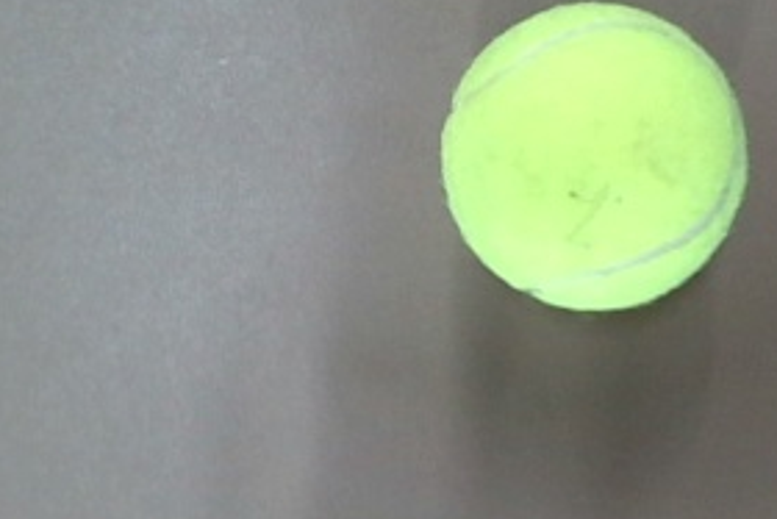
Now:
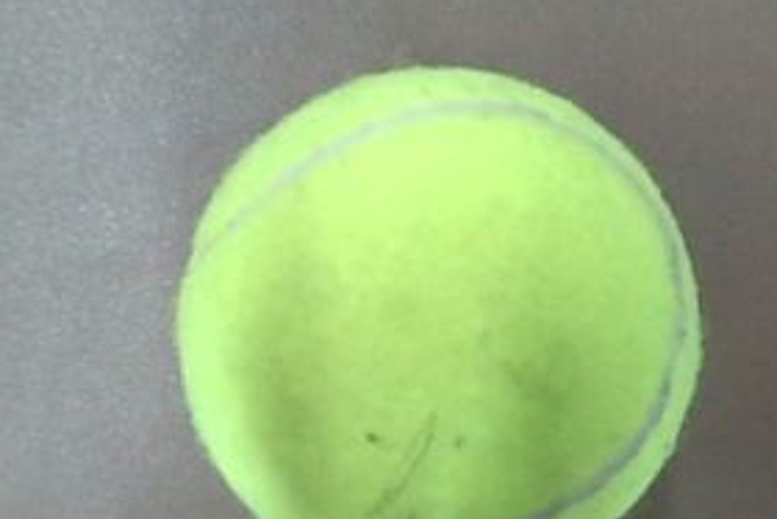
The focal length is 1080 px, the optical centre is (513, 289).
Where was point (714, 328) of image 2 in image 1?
[748, 187]
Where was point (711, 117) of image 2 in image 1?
[756, 52]
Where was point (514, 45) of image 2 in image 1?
out of view
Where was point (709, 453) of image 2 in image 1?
[739, 268]
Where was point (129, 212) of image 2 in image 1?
[390, 84]
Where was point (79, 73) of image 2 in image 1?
out of view
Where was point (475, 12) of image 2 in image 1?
out of view
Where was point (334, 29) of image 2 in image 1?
out of view
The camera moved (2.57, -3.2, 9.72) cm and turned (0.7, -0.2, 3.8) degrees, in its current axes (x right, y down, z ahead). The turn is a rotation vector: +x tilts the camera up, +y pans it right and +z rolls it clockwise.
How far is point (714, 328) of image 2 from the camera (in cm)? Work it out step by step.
Match in image 1: (748, 187)
Lens distortion: small
Without the rotation = (748, 187) rotated by (-0.7, 0.2, -3.8) degrees = (745, 185)
Parallax in y = 185 - 328 = -143 px
Pixels from centre = 185 - 289 = -104 px
Depth = (focal length * move down - pixels from centre * move ahead) / parallax = (1080 * (-3.2) - (-104) * 9.72) / (-143) = (-3456 - (-1010.88)) / (-143) = -2445.12 / (-143) = 17.1 cm
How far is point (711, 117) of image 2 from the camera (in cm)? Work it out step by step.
Match in image 1: (756, 52)
Lens distortion: small
Without the rotation = (756, 52) rotated by (-0.7, 0.2, -3.8) degrees = (744, 50)
Parallax in y = 50 - 117 = -67 px
Pixels from centre = 50 - 289 = -239 px
Depth = (focal length * move down - pixels from centre * move ahead) / parallax = (1080 * (-3.2) - (-239) * 9.72) / (-67) = (-3456 - (-2323.08)) / (-67) = -1132.92 / (-67) = 16.9 cm
